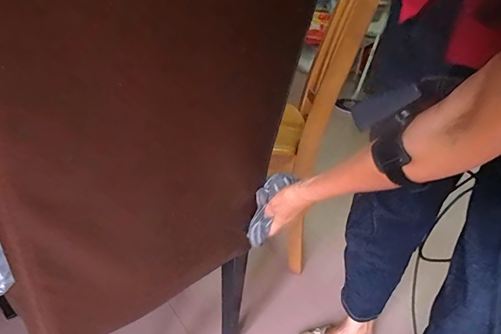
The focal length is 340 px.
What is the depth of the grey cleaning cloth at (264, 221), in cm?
57.1
